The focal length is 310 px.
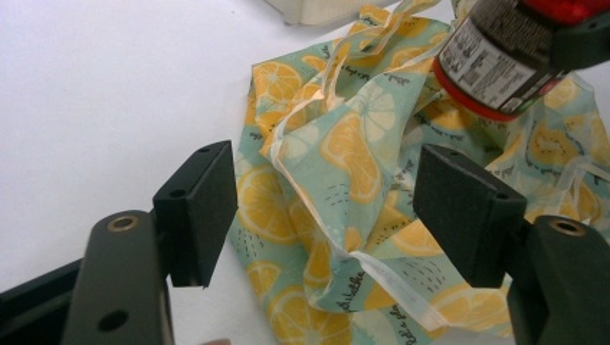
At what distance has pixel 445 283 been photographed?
0.123 metres

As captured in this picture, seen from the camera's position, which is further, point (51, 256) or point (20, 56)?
point (20, 56)

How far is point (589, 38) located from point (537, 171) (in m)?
0.116

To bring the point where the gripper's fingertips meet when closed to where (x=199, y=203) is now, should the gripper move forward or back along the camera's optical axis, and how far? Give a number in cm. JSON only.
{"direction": "back", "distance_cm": 2.8}

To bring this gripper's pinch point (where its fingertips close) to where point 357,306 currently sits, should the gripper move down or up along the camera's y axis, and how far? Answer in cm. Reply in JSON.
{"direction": "down", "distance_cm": 5.9}

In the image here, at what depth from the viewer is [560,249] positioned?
0.190 feet

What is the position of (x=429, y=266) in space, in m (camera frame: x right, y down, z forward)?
(0.048, 0.036, 0.120)

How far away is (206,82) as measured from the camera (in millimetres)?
249

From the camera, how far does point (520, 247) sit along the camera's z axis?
0.066m

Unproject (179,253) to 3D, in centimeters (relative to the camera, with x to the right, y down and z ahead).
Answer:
(-3.1, 2.0, 7.8)

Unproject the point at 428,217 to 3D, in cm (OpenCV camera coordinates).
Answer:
(3.8, 1.4, 9.7)

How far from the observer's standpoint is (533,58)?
0.149m

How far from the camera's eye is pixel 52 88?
220 mm

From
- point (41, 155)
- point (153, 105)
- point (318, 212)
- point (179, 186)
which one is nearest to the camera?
point (179, 186)

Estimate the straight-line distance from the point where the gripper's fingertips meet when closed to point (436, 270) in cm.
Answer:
6.4

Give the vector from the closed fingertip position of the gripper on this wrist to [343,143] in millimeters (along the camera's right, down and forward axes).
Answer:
(13, -10, 42)

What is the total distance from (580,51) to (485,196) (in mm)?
119

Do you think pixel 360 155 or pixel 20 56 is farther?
pixel 20 56

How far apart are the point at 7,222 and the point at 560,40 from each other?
0.287 metres

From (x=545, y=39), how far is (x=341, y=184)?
11.7 cm

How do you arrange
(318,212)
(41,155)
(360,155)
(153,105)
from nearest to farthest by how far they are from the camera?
(318,212), (360,155), (41,155), (153,105)

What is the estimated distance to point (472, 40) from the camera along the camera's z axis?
16.5 cm

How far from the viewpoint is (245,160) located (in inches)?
7.70

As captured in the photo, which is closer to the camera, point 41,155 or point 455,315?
point 455,315

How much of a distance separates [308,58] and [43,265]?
21.2 centimetres

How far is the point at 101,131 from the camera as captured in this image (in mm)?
207

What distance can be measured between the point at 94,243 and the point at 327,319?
0.369 feet
